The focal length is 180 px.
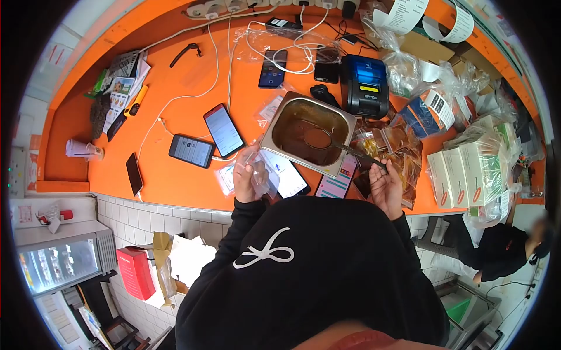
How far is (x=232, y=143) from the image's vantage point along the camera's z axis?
1.517 ft

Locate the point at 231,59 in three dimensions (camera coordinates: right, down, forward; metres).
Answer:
(-0.177, -0.426, 0.483)

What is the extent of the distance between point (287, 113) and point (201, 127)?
26.6 cm

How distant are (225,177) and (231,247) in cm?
19.1

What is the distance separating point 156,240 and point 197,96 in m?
0.780

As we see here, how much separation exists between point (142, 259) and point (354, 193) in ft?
3.203

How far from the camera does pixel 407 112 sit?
1.339 feet

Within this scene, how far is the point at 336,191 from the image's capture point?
1.452 feet

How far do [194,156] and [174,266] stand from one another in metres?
0.735

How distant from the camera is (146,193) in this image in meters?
0.469

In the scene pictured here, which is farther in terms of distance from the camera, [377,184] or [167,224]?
[167,224]

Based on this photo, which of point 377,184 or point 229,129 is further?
point 229,129

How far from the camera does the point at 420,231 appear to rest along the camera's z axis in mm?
1148

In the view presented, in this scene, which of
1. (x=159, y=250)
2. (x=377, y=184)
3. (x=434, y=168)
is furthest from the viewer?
(x=159, y=250)

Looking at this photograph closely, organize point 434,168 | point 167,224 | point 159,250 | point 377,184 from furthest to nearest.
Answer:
point 167,224 → point 159,250 → point 434,168 → point 377,184

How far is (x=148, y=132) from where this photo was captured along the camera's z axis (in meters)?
0.488

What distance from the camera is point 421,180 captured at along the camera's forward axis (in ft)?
1.402

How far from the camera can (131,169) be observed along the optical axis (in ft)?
1.582

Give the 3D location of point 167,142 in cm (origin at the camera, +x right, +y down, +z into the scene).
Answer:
(-37.4, -13.3, 47.6)

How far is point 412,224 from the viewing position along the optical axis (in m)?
1.158

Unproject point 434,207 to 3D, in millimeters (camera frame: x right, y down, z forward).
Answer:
(478, 73, 420)

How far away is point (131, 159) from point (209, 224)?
0.898m

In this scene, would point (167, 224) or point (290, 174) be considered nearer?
point (290, 174)
